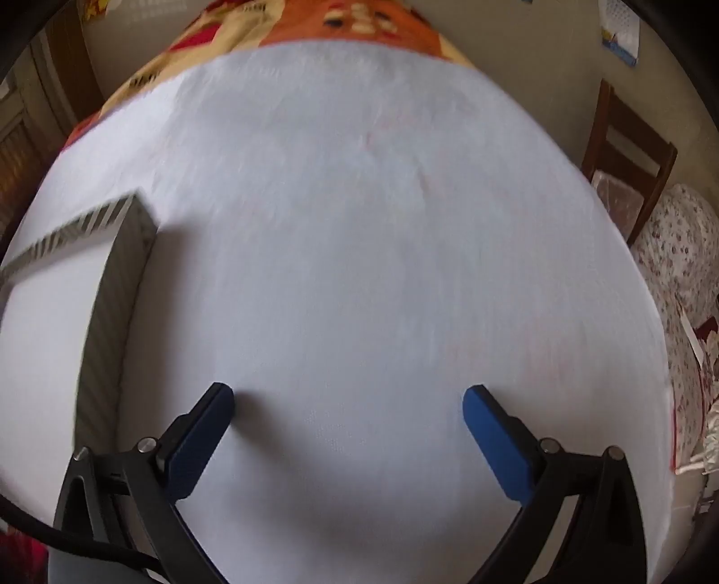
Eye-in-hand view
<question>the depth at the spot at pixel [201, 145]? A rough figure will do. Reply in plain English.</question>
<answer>It's 0.18 meters away.</answer>
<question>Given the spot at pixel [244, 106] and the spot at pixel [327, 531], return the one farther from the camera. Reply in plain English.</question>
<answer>That would be the spot at pixel [244, 106].</answer>
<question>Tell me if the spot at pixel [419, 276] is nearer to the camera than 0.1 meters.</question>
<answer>No.</answer>
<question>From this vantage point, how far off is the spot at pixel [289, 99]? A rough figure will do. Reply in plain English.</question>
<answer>Maybe 0.18 meters.</answer>
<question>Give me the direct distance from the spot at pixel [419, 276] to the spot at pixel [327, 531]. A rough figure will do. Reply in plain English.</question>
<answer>approx 0.14 meters</answer>
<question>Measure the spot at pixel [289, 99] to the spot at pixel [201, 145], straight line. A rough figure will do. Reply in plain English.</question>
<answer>approx 0.08 meters</answer>
